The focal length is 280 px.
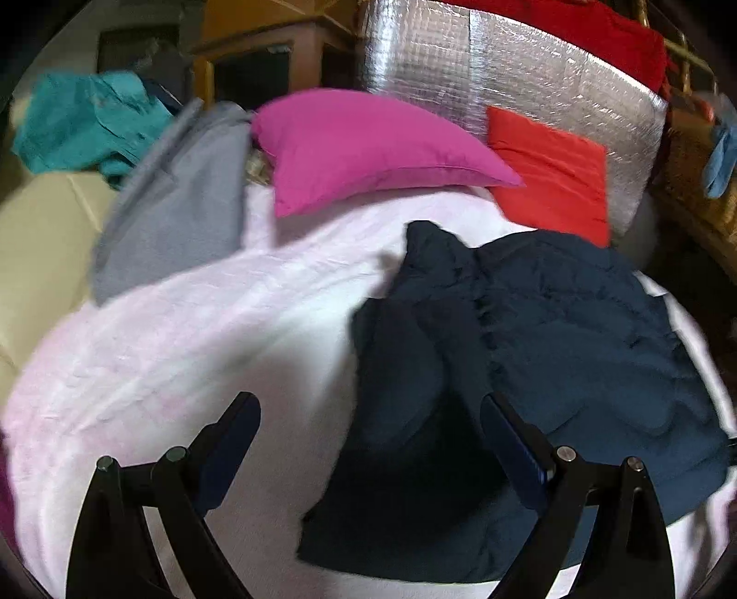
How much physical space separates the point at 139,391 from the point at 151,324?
9.0 cm

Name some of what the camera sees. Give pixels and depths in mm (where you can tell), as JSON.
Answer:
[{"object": "silver quilted panel", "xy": [460, 69]}, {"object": "grey cloth", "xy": [174, 202], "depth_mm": 312}, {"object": "orange-red cushion", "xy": [553, 171], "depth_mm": 540}, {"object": "magenta pillow", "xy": [369, 152], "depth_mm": 291}]

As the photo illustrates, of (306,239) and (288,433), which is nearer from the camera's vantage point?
(288,433)

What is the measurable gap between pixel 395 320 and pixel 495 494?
0.400 feet

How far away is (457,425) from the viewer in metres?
0.132

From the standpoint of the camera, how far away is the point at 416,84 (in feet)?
1.957

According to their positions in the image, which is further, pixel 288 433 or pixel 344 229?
pixel 344 229

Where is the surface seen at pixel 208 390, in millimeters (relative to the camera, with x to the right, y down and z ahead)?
(-130, 61, 198)

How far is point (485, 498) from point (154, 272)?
16.24 inches

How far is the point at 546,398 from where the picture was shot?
0.133 metres

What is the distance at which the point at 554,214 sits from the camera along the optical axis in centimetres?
53.3

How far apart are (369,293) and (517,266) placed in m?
0.153

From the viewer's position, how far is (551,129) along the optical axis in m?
0.539

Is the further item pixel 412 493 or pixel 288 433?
pixel 288 433

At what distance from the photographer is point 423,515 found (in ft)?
0.344

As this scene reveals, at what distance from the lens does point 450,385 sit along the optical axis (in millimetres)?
149

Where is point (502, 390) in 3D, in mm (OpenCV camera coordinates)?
(77, 43, 145)

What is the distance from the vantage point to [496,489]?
0.108m
